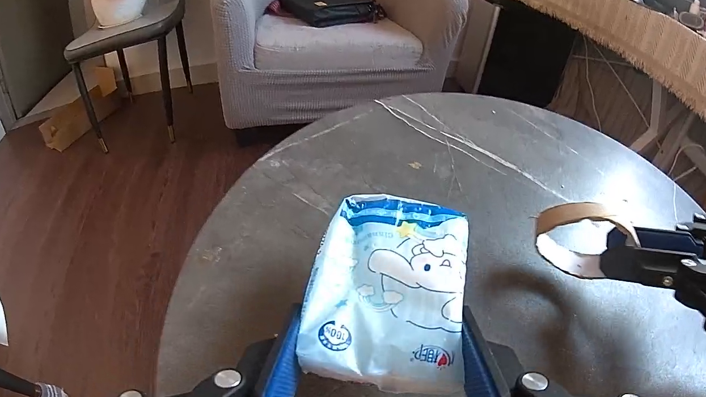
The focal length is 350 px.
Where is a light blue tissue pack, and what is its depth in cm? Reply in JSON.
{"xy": [380, 318], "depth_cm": 10.7}
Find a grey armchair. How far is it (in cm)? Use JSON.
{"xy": [283, 70], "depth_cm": 83.5}
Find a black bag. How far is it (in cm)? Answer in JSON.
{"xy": [320, 3], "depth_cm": 93.6}
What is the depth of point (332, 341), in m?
0.10
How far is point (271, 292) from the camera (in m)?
0.15
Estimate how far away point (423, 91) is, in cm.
100.8
